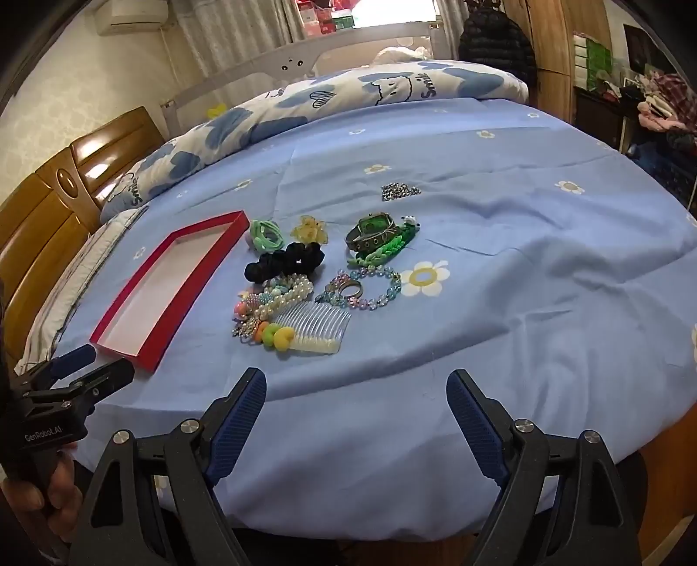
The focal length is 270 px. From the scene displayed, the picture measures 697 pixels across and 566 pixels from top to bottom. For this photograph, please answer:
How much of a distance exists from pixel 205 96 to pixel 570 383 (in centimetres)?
205.5

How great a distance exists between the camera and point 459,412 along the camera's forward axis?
0.097m

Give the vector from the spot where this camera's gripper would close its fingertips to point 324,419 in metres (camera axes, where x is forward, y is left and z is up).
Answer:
(0.035, 0.021, -0.042)

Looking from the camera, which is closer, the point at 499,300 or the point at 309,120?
the point at 499,300

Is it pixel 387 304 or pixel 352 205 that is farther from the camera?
pixel 352 205

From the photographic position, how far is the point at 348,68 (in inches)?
48.00

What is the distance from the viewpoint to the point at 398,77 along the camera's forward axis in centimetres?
74.1

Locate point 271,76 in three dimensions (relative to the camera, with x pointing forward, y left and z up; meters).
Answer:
(1.148, 0.502, 1.349)

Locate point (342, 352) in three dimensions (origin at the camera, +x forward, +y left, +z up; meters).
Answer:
(0.198, 0.009, -0.040)

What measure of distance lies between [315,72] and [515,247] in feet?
5.489

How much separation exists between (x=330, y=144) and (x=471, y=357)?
2.040ft

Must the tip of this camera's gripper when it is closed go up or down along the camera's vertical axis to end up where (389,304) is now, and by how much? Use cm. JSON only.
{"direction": "up", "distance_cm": 3.2}

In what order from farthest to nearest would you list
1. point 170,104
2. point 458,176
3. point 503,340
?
point 170,104, point 458,176, point 503,340

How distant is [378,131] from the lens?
1.990 ft

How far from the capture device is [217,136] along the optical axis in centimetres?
79.5

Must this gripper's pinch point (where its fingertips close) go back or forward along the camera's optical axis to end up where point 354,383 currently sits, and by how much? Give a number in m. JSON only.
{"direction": "forward", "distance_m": 0.048}

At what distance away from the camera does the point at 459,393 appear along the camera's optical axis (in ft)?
0.321

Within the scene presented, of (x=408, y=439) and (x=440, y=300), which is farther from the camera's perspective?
(x=440, y=300)

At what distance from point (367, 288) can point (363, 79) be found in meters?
0.993

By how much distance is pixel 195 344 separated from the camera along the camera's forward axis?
9.58 inches

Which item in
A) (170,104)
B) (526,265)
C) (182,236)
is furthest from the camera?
(170,104)

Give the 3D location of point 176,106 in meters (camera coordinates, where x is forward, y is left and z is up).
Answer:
(1.163, 1.208, 1.314)

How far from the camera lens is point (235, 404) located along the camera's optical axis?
84 mm

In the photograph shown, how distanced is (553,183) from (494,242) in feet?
0.719

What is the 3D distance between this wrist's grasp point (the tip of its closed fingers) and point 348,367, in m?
0.057

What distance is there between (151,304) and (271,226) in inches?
8.90

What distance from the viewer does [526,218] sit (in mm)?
259
